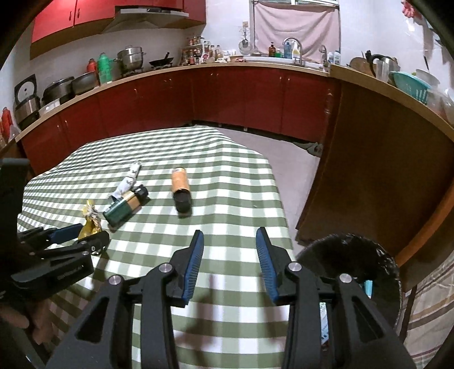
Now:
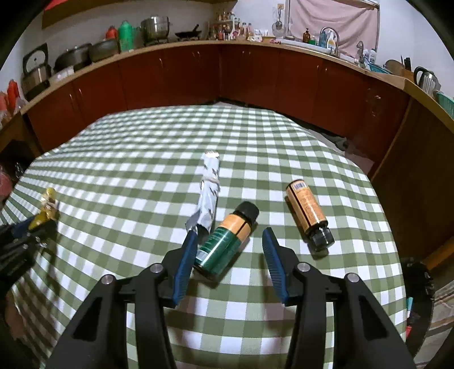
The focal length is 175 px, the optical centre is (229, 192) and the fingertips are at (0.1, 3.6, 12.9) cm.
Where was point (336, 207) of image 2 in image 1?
[212, 184]
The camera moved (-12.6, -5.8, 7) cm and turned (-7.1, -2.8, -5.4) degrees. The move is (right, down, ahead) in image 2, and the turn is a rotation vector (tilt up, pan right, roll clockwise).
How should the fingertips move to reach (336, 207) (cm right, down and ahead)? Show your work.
In image 1: (212, 184)
Lens distortion: too large to triangulate
Depth by eye ~ 16.4 cm
Right of the camera ~ 11.7 cm
Down from the camera ~ 1.7 cm
Offset = (right, down, depth) - fingertips = (11.7, 1.7, 16.4) - (0.1, 3.6, 12.9) = (11.6, -1.9, 3.5) cm
Between the fingers? no
